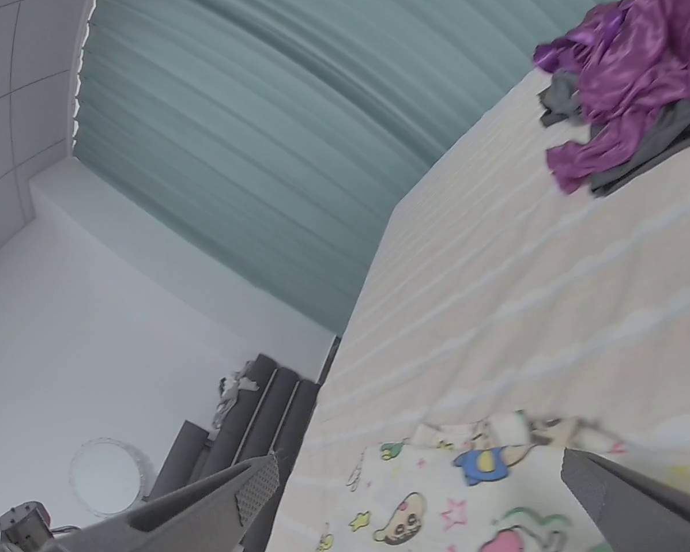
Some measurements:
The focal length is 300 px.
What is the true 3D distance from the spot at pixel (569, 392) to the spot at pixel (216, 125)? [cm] approx. 197.9 cm
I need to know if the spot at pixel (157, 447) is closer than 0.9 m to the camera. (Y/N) N
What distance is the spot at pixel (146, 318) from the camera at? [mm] approx. 1930 mm
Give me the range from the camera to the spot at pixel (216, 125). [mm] approx. 1637 mm
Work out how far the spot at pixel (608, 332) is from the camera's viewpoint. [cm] approx. 14.6 cm
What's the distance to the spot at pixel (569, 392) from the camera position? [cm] approx. 14.9 cm
